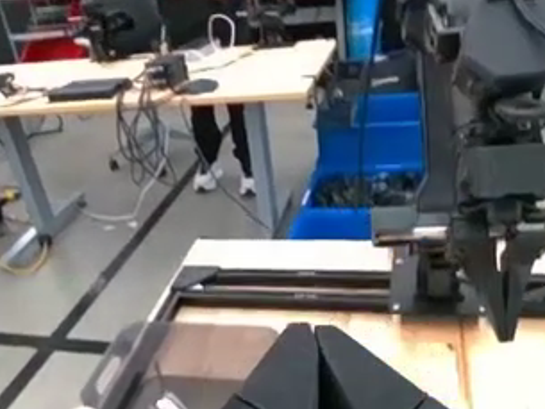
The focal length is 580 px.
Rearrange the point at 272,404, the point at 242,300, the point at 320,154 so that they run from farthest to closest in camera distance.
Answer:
the point at 320,154 > the point at 242,300 > the point at 272,404

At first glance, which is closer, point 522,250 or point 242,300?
point 522,250

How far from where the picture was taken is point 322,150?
271.5 centimetres

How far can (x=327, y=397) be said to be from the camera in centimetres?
8.4

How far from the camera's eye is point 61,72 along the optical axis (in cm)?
254.7

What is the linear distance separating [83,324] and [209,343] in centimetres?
168.5

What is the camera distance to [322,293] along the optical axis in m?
0.81

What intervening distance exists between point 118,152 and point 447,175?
133.77 inches

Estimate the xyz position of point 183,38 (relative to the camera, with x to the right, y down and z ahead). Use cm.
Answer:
(-38.7, -71.3, 255.9)

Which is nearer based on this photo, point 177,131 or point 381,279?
point 381,279

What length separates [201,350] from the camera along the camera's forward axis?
72.2 centimetres

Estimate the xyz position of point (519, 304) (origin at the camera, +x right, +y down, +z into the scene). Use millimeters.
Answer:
(176, 72, 410)

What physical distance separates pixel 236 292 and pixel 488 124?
1.630 ft

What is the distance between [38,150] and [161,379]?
12.103 ft

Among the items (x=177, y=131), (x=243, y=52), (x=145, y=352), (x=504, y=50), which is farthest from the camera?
(x=177, y=131)

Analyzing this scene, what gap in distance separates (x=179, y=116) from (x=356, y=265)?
296.9 centimetres

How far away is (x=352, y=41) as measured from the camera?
375.1cm

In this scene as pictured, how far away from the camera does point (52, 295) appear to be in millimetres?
2440

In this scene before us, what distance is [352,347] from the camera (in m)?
0.09

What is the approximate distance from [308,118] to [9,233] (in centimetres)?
192.8

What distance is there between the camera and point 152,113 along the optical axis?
90.53 inches

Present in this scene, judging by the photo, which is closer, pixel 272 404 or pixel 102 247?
pixel 272 404

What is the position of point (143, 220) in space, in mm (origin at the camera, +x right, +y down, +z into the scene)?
(-660, 85, 2957)
